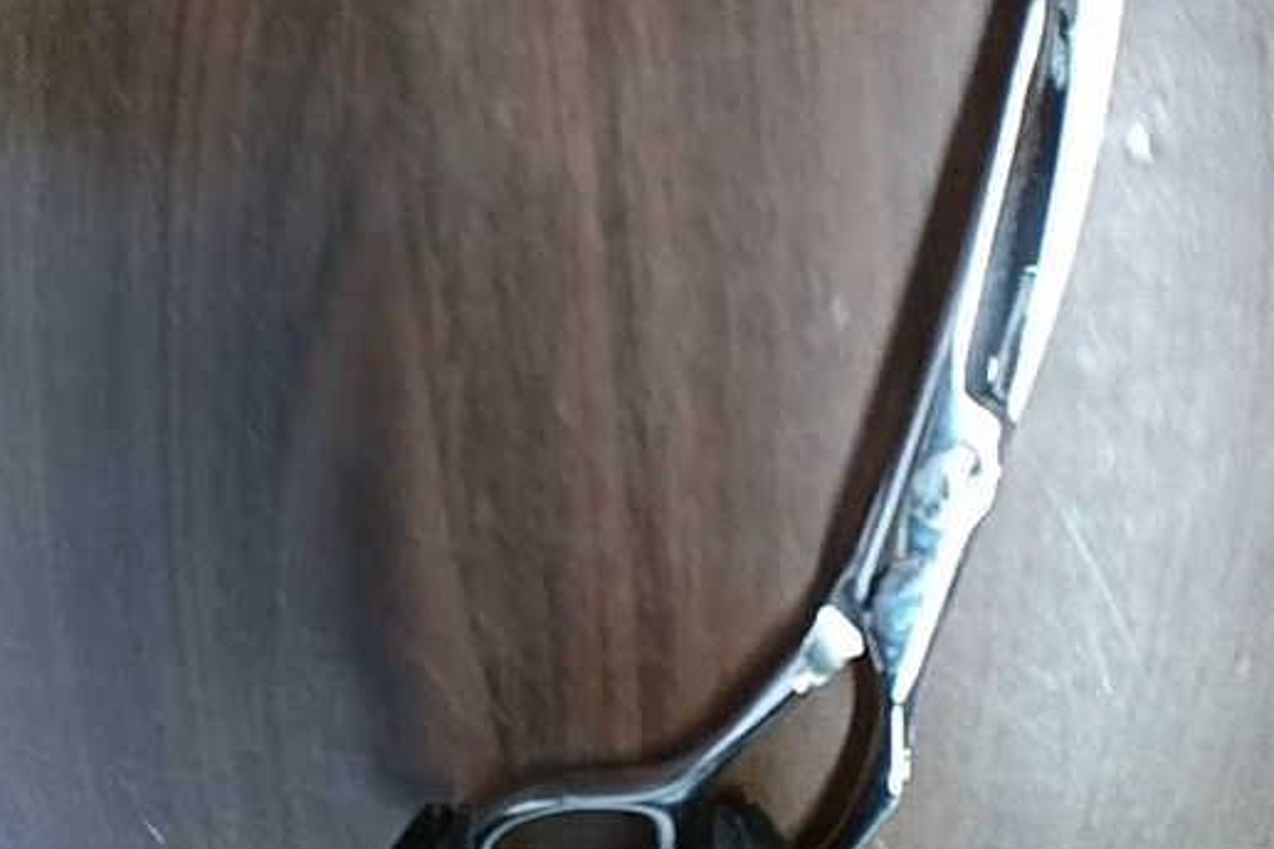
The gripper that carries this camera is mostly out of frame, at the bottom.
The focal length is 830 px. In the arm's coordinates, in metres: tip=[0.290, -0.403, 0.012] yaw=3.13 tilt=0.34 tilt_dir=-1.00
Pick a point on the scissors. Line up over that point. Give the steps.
Scissors: at (885, 605)
Spot straight below the gripper: (598, 826)
Offset right in the image: about 0.032 m
Offset up in the image: about 0.033 m
Image right, in the arm's axes = (cos(yaw), sin(yaw)) = (cos(3.13), sin(3.13)) = (-1.000, 0.012)
Image up, in the arm's axes = (-sin(yaw), cos(yaw)) = (-0.012, -1.000)
Move = offset right * image right + offset up * image up = 0.032 * (-1.000, 0.012) + 0.033 * (-0.012, -1.000) = (-0.032, -0.033) m
Target = tip + move = (0.290, -0.403) + (-0.032, -0.033) = (0.258, -0.436) m
Distance to move = sqrt((-0.032)^2 + (-0.033)^2) = 0.046 m
Lined up before the move (within 0.02 m)? 0.046 >= 0.02, so no
